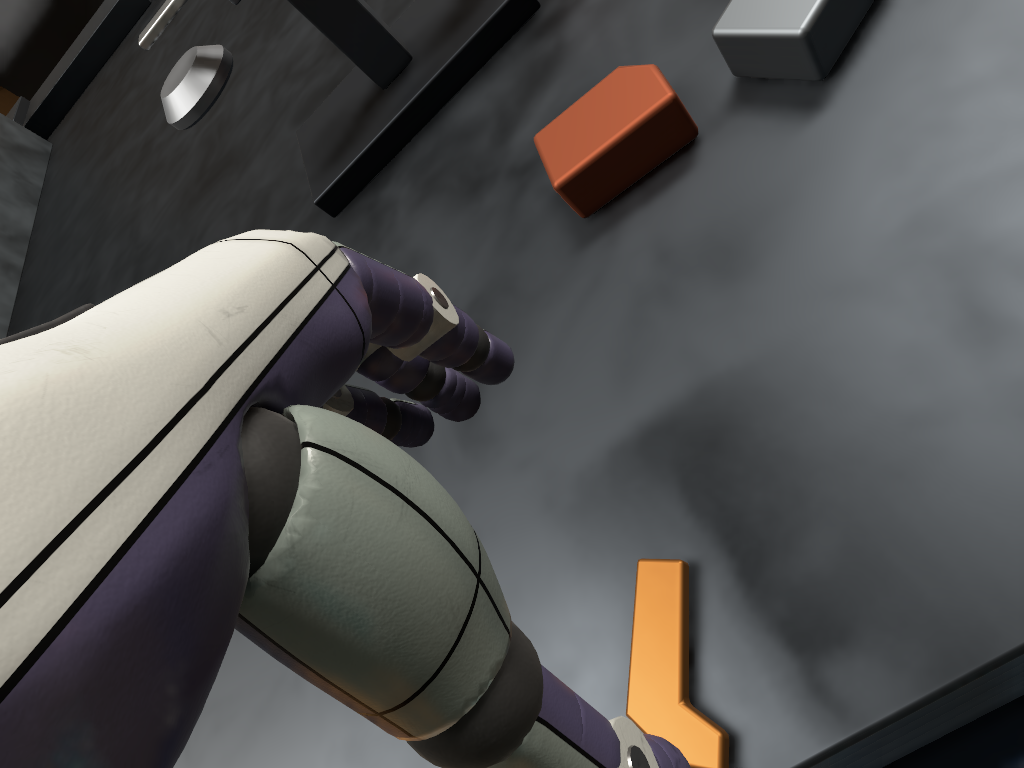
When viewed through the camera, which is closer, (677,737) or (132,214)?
(677,737)

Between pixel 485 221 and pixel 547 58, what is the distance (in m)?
0.102

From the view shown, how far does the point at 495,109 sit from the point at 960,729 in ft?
1.135

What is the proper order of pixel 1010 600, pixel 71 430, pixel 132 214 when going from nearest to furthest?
pixel 71 430 → pixel 1010 600 → pixel 132 214

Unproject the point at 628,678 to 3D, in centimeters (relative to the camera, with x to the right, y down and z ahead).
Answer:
(3.5, 8.8, 20.9)

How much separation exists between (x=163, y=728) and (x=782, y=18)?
0.277 m

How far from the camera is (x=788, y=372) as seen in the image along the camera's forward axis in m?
0.223

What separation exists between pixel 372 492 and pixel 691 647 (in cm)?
15.6

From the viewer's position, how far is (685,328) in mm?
253

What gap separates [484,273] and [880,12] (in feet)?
0.617

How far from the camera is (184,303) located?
0.284 feet

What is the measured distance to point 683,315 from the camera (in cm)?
25.6

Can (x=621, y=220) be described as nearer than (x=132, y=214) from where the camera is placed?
Yes

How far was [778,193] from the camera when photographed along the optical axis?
252mm

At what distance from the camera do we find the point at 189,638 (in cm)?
6.4

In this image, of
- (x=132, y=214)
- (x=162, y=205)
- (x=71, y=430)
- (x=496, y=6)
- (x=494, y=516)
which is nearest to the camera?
(x=71, y=430)

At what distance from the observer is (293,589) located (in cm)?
7.9

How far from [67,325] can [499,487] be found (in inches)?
8.19

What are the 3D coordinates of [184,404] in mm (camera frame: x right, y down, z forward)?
(-34, 2, 72)

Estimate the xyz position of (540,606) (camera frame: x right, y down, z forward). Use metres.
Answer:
(0.010, 0.078, 0.244)

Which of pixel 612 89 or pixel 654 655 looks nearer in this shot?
pixel 654 655

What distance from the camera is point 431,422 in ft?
0.706

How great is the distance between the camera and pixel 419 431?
0.211 meters
